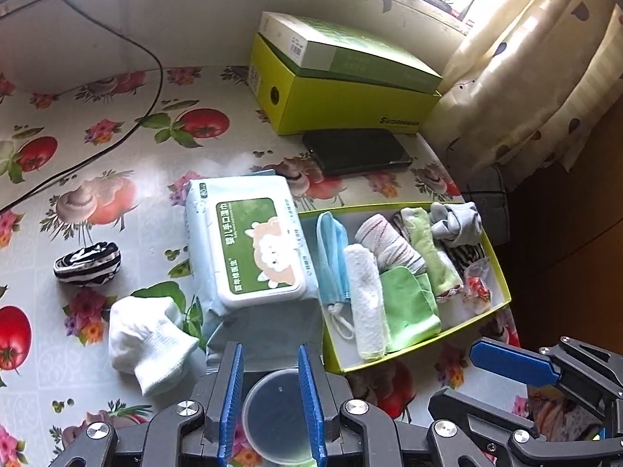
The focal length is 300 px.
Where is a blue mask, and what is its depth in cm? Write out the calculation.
Location: (330, 252)
Edges: (328, 212), (336, 327)
Apparent size = sqrt((336 - 328)^2 + (327 - 212)^2) = 115 px
Actual size: about 10.8 cm
Distance = focal length * actual size / apparent size = 300 * 10.8 / 115 = 28.2 cm
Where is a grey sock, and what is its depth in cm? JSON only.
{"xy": [458, 226], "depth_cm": 28.8}
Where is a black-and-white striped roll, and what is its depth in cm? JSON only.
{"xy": [89, 264], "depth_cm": 21.8}
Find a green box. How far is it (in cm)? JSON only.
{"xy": [342, 84], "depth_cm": 30.1}
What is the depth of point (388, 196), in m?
0.359
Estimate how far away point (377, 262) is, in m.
0.279
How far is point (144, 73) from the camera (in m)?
0.368
